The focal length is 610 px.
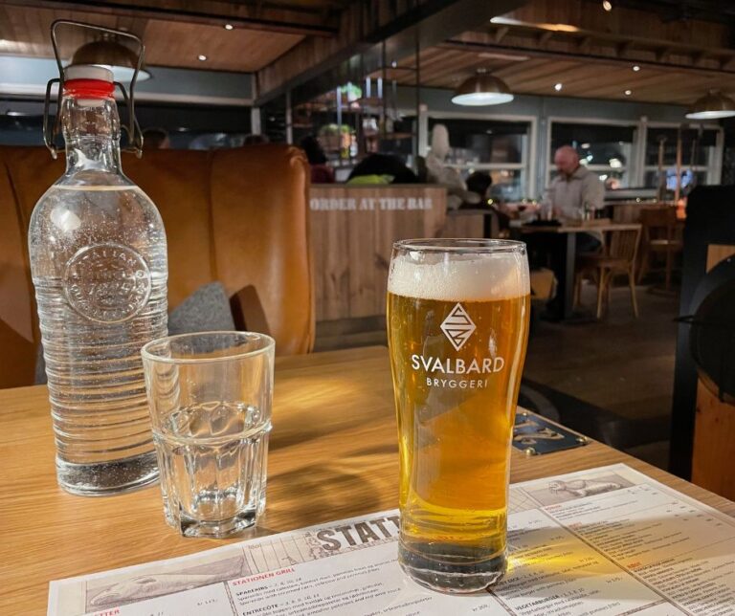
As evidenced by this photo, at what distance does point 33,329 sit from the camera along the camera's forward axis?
136cm

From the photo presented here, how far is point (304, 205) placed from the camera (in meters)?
1.46

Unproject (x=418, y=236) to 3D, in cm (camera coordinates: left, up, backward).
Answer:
(-32, 44, -383)

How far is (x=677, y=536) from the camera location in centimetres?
48

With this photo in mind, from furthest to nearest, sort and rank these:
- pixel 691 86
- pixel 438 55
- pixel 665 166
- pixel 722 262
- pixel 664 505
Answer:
pixel 665 166, pixel 691 86, pixel 438 55, pixel 722 262, pixel 664 505

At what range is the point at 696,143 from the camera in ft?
34.8

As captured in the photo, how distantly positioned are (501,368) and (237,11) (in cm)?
523

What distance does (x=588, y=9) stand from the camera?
498cm

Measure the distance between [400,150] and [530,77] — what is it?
2.20m

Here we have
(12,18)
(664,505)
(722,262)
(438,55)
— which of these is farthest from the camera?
(438,55)

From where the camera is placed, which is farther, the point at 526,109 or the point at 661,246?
the point at 526,109

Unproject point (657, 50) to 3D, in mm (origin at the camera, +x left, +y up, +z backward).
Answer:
(-2968, 2644, -6301)

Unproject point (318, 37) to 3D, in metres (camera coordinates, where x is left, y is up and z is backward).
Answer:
(0.45, 2.48, -5.64)

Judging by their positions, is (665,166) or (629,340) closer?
(629,340)

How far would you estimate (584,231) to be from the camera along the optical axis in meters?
5.07

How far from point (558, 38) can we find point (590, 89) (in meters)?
3.19

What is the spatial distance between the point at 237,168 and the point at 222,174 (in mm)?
39

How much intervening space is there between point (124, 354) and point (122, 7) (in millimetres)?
4572

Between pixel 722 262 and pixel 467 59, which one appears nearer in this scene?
pixel 722 262

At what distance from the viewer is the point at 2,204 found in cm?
132

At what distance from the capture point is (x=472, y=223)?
174 inches

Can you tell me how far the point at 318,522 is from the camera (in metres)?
0.51

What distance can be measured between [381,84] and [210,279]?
15.7ft
